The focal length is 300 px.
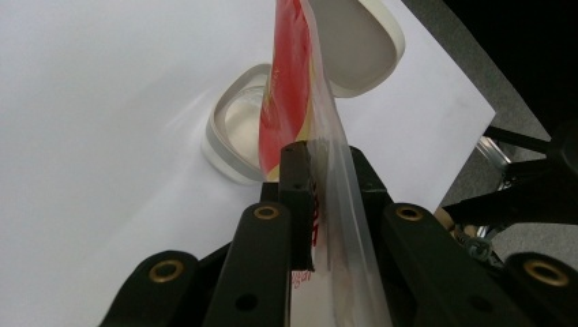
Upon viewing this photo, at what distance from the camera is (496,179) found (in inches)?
55.30

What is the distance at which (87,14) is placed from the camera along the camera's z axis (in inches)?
10.75

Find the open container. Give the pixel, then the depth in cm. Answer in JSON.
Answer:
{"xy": [225, 136], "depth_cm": 20.9}

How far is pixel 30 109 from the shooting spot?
249 millimetres

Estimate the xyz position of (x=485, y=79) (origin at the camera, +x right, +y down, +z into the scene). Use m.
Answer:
(0.919, -0.392, 1.369)

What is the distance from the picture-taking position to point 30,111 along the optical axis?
0.249 m

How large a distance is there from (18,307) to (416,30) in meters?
0.514

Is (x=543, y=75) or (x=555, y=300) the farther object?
(x=543, y=75)

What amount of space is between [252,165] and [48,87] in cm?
20.3

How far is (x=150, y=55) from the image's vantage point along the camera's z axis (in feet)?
0.940

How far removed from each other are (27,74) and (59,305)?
196 mm

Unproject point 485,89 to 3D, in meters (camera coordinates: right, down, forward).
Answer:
(0.917, -0.347, 1.366)

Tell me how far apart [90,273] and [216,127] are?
6.88 inches

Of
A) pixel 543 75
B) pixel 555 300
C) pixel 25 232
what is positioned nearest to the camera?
pixel 555 300

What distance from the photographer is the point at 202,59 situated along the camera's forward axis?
303 mm

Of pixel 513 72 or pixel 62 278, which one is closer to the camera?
pixel 62 278

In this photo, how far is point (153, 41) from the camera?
0.289 metres

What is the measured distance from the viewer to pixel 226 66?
31.1cm
